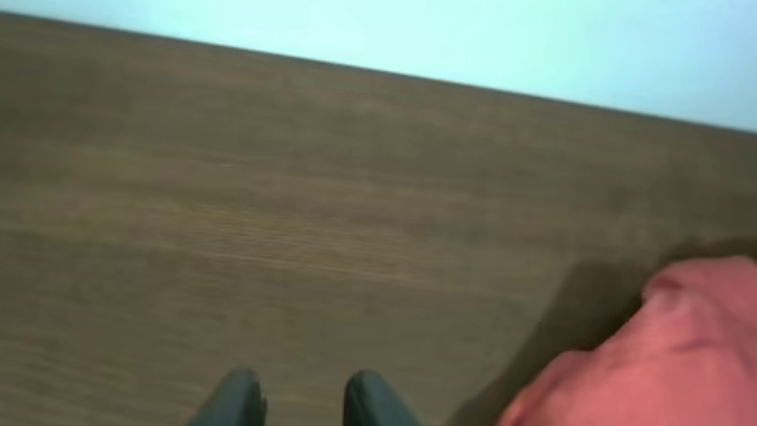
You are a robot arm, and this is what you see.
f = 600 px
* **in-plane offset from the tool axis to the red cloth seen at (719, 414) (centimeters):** 21.3 right; 16.3 down
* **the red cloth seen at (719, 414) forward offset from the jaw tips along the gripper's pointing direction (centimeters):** 15.5
